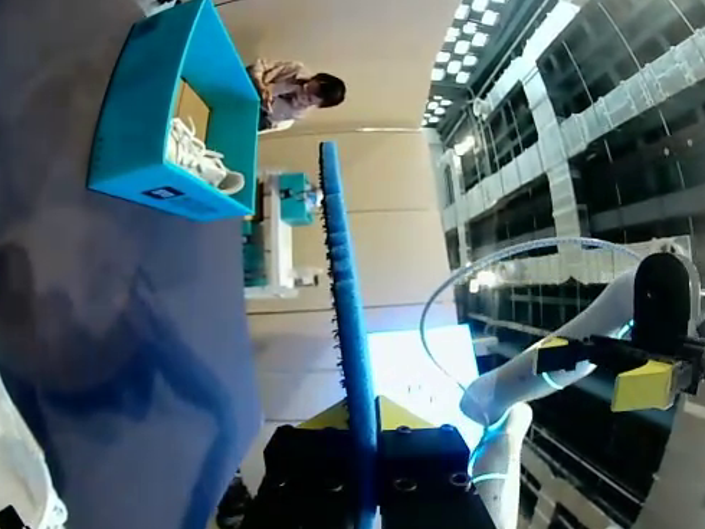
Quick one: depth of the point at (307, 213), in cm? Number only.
187.1

